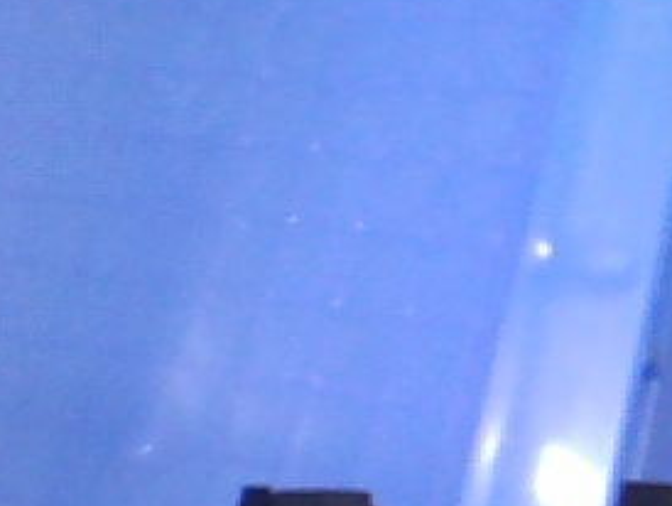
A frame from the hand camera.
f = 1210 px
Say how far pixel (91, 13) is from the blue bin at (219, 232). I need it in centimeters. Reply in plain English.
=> As the crow flies, pixel (91, 13) to the blue bin at (219, 232) is 9.0 centimeters.
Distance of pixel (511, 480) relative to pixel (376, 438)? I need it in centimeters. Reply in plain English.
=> Between pixel (376, 438) and pixel (511, 480), the distance is 17.5 centimeters.
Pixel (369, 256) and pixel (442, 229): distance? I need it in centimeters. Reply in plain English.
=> Pixel (442, 229) lies at a distance from pixel (369, 256) of about 2.0 centimeters.
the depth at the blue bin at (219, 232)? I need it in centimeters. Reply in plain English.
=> The camera is separated from the blue bin at (219, 232) by 33.2 centimeters.
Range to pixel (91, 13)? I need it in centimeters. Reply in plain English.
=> Relative to the camera, pixel (91, 13) sits at a depth of 37.6 centimeters.
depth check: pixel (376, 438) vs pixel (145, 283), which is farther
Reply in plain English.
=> In terms of distance to the camera, between pixel (376, 438) and pixel (145, 283) the larger belongs to pixel (145, 283).
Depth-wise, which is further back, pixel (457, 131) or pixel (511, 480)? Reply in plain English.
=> In this photo, of pixel (457, 131) and pixel (511, 480), the more distant one is pixel (457, 131).
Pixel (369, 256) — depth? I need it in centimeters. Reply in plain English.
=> The camera is separated from pixel (369, 256) by 31.2 centimeters.
